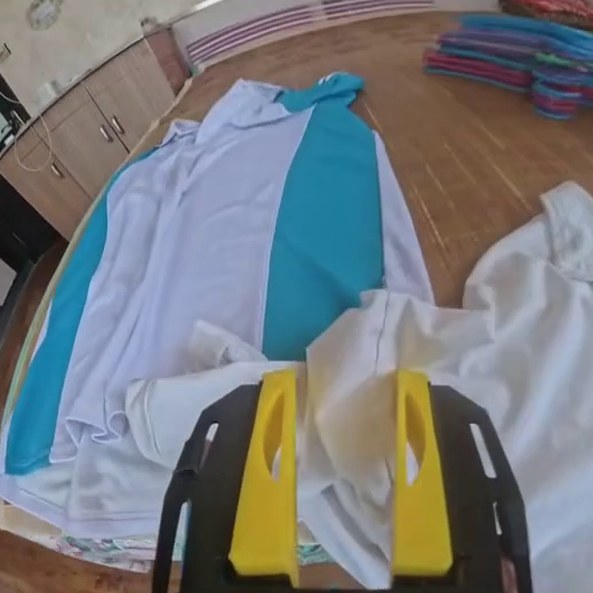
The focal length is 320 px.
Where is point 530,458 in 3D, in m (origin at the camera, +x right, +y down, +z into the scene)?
(0.119, 0.079, 0.121)

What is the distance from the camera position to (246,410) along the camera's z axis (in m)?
0.095

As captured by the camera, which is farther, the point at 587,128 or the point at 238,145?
the point at 238,145

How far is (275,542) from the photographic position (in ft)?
0.182

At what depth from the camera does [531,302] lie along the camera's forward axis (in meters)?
0.167

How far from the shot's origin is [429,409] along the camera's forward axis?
0.088m

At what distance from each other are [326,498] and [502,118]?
480mm

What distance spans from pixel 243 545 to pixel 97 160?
1.856 metres

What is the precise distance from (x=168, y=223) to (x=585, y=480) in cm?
43.9

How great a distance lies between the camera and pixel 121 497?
196mm

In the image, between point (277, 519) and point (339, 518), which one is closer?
point (277, 519)

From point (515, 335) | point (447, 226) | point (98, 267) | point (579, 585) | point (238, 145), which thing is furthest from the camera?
point (238, 145)

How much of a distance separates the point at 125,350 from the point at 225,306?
9.0cm

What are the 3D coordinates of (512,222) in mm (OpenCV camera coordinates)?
(172, -70, 227)

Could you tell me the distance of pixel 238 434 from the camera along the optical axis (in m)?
0.086

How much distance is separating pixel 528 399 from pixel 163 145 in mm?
761

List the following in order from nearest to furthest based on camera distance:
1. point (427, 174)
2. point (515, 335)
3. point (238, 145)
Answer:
point (515, 335) → point (427, 174) → point (238, 145)

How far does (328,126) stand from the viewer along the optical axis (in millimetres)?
426

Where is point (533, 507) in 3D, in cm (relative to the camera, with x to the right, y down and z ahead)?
(11.5, 10.0, 10.6)

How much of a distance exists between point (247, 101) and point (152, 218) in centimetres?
29.0

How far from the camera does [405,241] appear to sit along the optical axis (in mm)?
246

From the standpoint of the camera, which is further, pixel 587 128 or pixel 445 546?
pixel 587 128

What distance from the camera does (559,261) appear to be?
0.177 m
